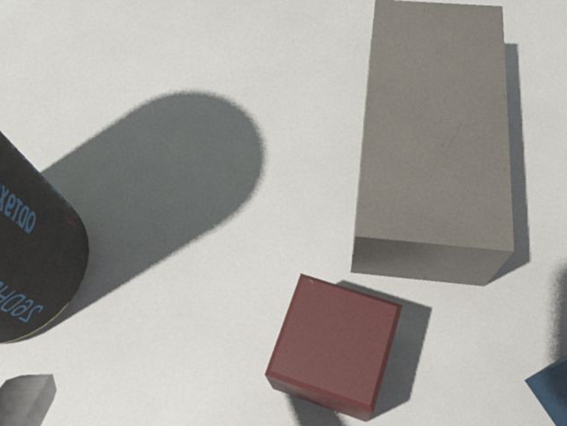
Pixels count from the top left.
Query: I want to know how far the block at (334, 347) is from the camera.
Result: around 5.5 inches
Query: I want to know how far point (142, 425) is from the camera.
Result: around 6.3 inches
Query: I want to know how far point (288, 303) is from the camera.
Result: around 6.8 inches
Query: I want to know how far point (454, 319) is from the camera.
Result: around 6.6 inches
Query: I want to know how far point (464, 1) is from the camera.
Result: around 8.8 inches
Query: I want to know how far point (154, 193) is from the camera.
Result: around 7.6 inches
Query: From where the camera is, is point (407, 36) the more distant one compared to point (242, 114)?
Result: no
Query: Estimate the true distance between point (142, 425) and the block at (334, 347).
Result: around 2.5 inches
